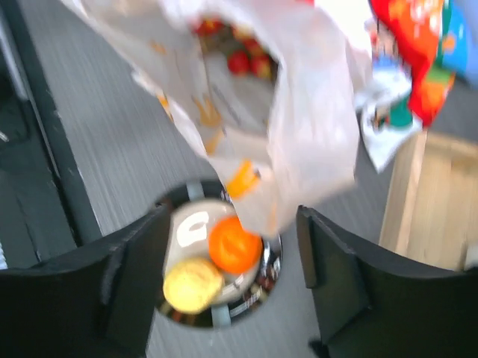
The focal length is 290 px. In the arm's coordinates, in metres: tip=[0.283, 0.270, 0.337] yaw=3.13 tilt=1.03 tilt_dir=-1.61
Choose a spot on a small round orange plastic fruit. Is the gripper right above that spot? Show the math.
Small round orange plastic fruit: at (234, 247)
Going straight down, the gripper lands at: (227, 220)
Gap right in the picture ≈ 0.010 m
Gap up in the picture ≈ -0.037 m
Picture right, in the arm's axes = (cos(yaw), sin(yaw)) = (cos(3.13), sin(3.13)) = (-1.000, 0.012)
Picture up, in the arm's axes = (-sin(yaw), cos(yaw)) = (-0.012, -1.000)
Move = gap right × picture right + gap up × picture up = 0.010 × (-1.000, 0.012) + (-0.037) × (-0.012, -1.000) = (-0.010, 0.037) m
Target = tip + move = (0.283, 0.270) + (-0.010, 0.037) = (0.273, 0.307) m
Distance to move = √((-0.010)² + 0.037²) = 0.038 m
Lined up (within 0.02 m)? 0.038 ≥ 0.02, so no
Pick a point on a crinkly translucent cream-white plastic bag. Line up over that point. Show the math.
Crinkly translucent cream-white plastic bag: at (279, 143)
Going straight down, the gripper lands at: (227, 220)
Gap right in the picture ≈ 0.035 m
Gap up in the picture ≈ 0.056 m
Picture right, in the arm's axes = (cos(yaw), sin(yaw)) = (cos(3.13), sin(3.13)) = (-1.000, 0.012)
Picture up, in the arm's axes = (-sin(yaw), cos(yaw)) = (-0.012, -1.000)
Move = gap right × picture right + gap up × picture up = 0.035 × (-1.000, 0.012) + 0.056 × (-0.012, -1.000) = (-0.036, -0.056) m
Target = tip + move = (0.283, 0.270) + (-0.036, -0.056) = (0.247, 0.214) m
Distance to move = √((-0.036)² + (-0.056)²) = 0.067 m
Lined up already (within 0.02 m)? 0.067 ≥ 0.02, so no
